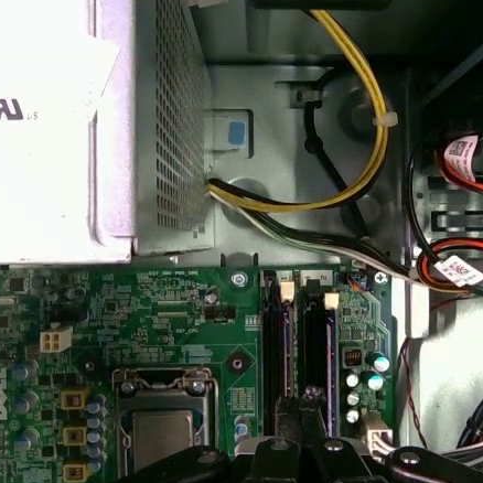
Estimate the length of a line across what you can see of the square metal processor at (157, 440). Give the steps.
True size ≈ 3.0 cm
Edge pixels: (133, 441), (193, 440)
Size in the image = √((193 - 133)² + (441 - 440)²) = 60 px
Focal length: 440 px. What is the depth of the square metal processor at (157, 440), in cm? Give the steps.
Depth = focal length · true size / size in the image = 440 · 3.0 / 60 = 22.0 cm
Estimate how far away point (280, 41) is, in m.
0.208
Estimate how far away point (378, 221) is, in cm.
23.7
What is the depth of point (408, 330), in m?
0.234
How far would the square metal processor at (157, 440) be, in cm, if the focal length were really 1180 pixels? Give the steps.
Depth = focal length · true size / size in the image = 1180 · 3.0 / 60 = 59.0 cm
